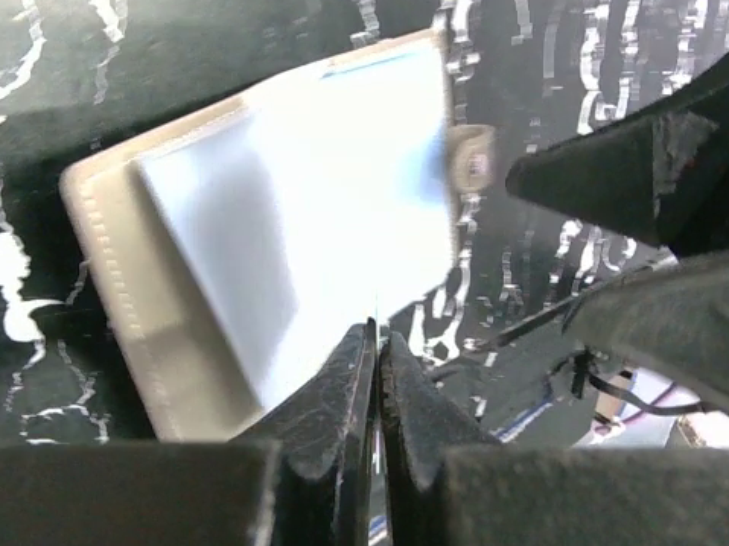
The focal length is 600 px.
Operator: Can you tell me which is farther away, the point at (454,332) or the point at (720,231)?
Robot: point at (454,332)
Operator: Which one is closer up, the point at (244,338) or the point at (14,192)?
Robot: point at (14,192)
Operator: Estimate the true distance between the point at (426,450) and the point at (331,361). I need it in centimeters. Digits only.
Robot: 4.5
